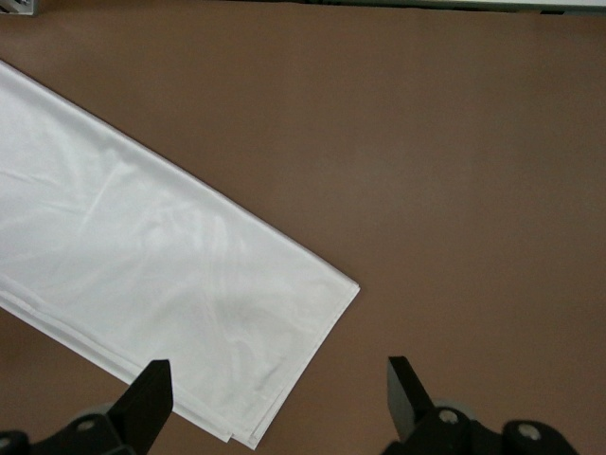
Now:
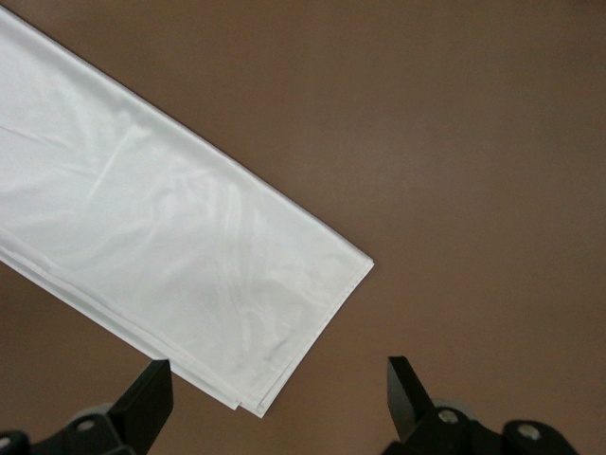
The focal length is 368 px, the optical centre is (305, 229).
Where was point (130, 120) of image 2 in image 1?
[116, 157]
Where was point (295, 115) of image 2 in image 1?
[277, 146]
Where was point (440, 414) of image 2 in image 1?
on the gripper
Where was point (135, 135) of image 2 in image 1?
[122, 171]
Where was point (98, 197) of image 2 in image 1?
[87, 233]
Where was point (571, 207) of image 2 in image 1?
[551, 224]
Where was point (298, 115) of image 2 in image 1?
[279, 146]
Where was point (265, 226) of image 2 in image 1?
[251, 255]
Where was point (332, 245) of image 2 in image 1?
[318, 272]
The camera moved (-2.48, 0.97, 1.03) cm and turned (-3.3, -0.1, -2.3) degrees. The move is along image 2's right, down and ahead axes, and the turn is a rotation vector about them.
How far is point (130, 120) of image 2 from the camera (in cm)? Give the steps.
In image 1: (116, 157)
Lens distortion: small
Corrected for the turn = (116, 157) rotated by (3.3, 0.1, 2.3) degrees = (118, 127)
Parallax in x = 118 - 130 = -12 px
Pixels from centre = 118 - 305 = -187 px
Depth = (focal length * move right - pixels from centre * move ahead) / parallax = (368 * (-2.48) - (-187) * 1.03) / (-12) = (-912.64 - (-192.61)) / (-12) = -720.03 / (-12) = 60.0 cm
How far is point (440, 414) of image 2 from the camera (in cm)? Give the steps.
In image 1: it moves with the camera, so can't triangulate
Depth ~ 10.5 cm
